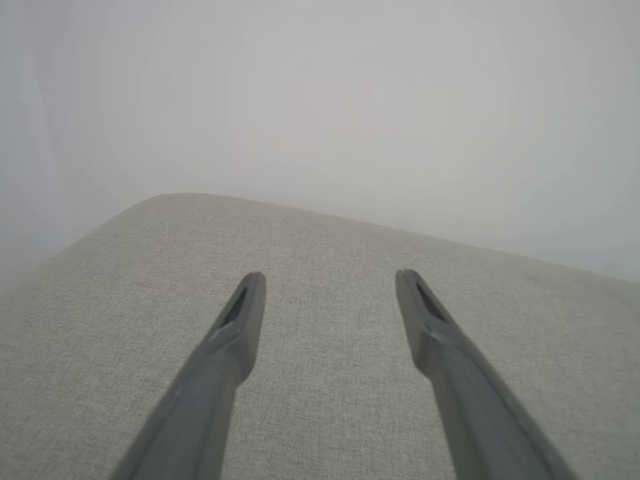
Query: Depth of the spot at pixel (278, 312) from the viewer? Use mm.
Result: 297mm
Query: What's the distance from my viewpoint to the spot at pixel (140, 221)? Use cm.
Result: 43.4cm
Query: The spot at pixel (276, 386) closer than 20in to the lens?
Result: yes
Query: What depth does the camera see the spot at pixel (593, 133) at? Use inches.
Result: 22.0in
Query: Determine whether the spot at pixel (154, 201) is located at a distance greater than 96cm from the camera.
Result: no
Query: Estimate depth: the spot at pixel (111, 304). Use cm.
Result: 28.9cm
